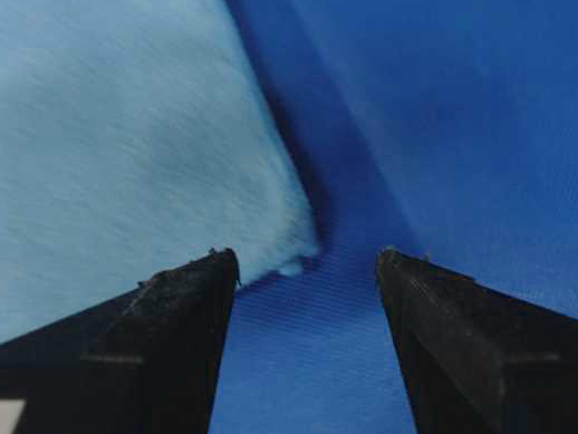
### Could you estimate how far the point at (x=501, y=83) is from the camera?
8.8in

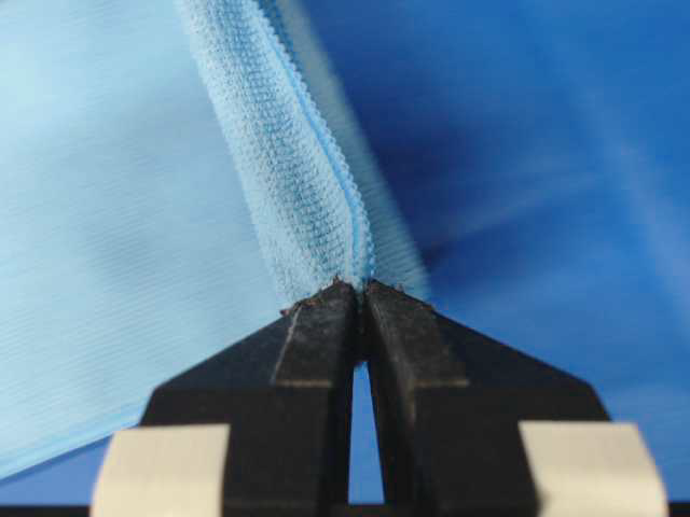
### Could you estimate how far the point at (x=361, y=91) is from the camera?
8.5in

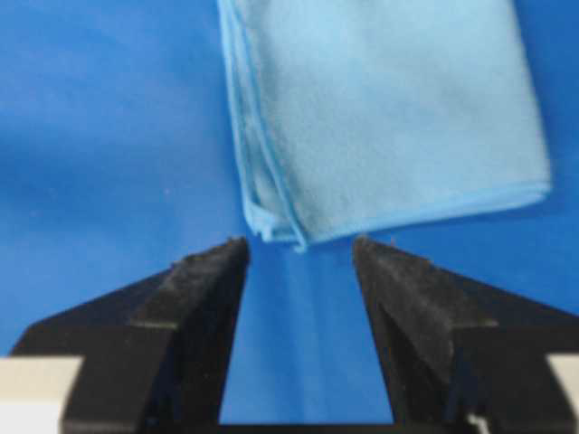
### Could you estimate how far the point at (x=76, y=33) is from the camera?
12.6in

